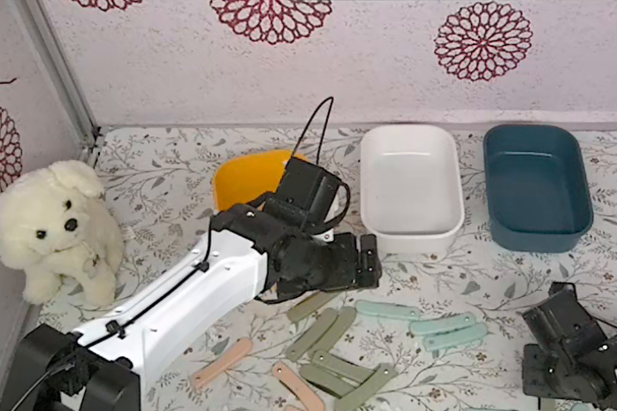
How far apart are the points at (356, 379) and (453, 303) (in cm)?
19.4
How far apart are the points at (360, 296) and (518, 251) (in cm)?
26.5
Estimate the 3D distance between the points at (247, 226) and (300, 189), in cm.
8.8
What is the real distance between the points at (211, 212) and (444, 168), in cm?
41.0
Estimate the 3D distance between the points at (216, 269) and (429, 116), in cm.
76.7
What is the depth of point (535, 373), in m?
0.84
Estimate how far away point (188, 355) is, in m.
0.95
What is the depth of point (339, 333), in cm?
96.4
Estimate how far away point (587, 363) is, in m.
0.68
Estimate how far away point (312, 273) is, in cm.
74.5
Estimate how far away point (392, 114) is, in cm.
126.0
